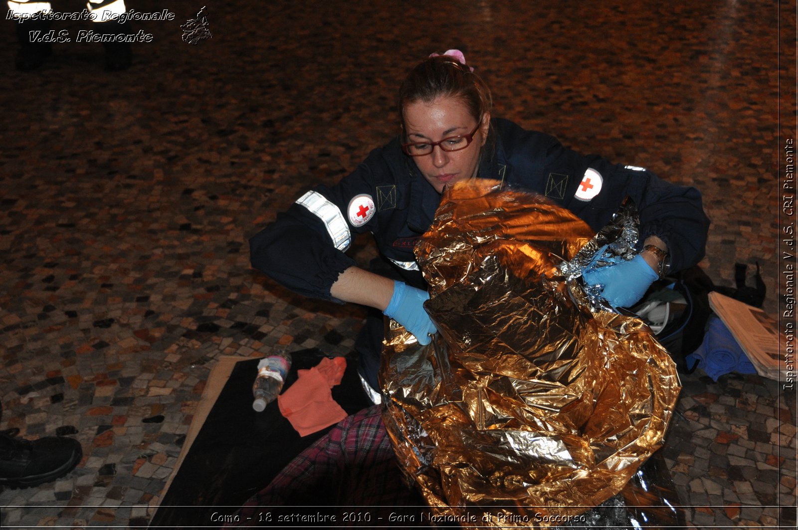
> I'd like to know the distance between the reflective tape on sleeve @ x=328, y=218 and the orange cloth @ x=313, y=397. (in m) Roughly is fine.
approx. 0.4 meters
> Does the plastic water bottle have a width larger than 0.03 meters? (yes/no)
yes
